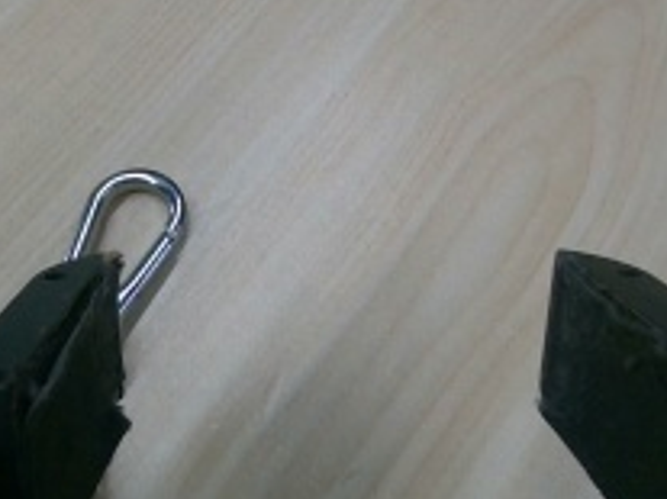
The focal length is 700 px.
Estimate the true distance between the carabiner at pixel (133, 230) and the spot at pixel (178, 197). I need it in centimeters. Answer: 1.2 cm.
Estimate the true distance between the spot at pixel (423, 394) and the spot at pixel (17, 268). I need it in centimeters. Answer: 8.8 cm.
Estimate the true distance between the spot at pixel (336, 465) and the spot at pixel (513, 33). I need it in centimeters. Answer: 11.3 cm.
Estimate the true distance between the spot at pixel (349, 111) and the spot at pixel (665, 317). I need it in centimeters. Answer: 9.9 cm.
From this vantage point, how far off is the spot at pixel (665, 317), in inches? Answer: 3.2 in.
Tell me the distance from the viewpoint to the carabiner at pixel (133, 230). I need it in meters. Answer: 0.149 m.
